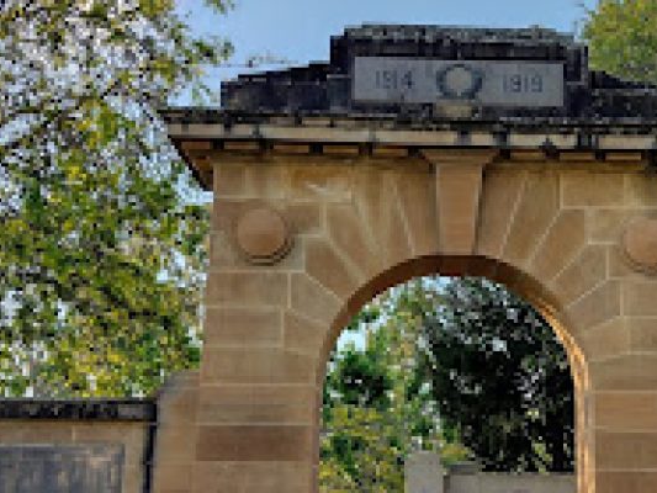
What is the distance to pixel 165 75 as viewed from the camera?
1267 centimetres

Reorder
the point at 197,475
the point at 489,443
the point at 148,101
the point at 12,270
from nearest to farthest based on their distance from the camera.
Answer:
the point at 197,475 → the point at 12,270 → the point at 148,101 → the point at 489,443

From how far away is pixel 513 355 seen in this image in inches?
796

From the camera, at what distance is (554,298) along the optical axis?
8.37 meters

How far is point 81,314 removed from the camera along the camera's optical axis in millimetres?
11334

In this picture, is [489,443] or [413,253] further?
[489,443]

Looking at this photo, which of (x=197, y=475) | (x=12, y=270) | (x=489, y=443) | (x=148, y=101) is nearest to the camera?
(x=197, y=475)

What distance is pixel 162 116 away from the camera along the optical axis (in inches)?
332

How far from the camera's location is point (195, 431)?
323 inches

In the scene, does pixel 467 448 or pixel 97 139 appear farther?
pixel 467 448

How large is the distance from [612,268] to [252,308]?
2.68 m

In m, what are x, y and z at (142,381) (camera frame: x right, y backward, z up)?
(-1.95, -12.29, -1.43)

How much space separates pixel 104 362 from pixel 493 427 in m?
10.3

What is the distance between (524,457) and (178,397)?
1323 cm

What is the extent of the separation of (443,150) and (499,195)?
22.3 inches

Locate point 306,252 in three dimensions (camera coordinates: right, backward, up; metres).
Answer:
(-0.16, -8.46, -0.04)

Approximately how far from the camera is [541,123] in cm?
821

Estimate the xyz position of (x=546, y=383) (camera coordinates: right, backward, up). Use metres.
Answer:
(3.85, -19.77, -2.44)

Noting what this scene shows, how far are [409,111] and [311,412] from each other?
2353mm

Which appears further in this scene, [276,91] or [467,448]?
[467,448]

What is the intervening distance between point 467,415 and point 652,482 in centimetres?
1280

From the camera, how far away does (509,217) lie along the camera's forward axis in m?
8.45

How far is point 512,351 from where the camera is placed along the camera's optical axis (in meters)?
20.2
